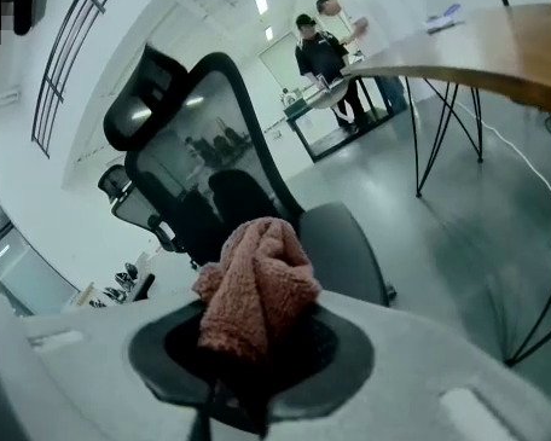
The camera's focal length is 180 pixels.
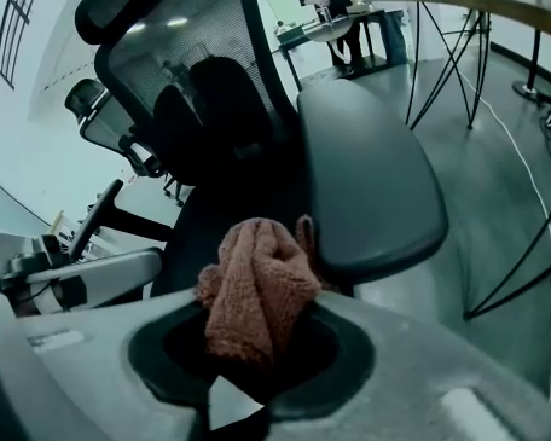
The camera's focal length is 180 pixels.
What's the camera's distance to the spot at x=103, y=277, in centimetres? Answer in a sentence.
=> It's about 9 cm away.
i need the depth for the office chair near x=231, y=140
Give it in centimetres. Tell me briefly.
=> 43 cm, roughly.
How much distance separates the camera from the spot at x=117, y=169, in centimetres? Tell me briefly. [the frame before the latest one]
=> Somewhere near 95 cm.
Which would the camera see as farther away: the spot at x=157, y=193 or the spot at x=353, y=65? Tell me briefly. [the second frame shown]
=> The spot at x=157, y=193, I'd say.
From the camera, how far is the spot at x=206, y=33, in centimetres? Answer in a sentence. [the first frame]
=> It's about 208 cm away.
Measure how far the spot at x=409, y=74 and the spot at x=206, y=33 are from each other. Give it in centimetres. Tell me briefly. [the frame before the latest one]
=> Around 378 cm.
